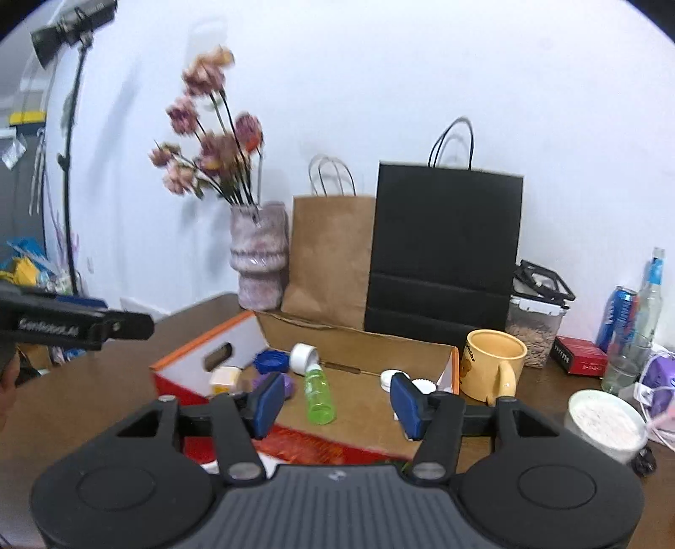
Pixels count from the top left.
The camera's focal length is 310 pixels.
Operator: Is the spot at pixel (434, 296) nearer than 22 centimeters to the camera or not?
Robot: nope
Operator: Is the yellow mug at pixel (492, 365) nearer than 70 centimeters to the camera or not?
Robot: yep
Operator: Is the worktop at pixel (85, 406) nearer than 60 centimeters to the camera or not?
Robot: yep
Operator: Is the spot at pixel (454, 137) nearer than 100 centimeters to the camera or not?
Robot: yep
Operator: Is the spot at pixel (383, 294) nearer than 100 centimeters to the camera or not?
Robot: yep
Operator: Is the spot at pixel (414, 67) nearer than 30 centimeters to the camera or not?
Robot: nope
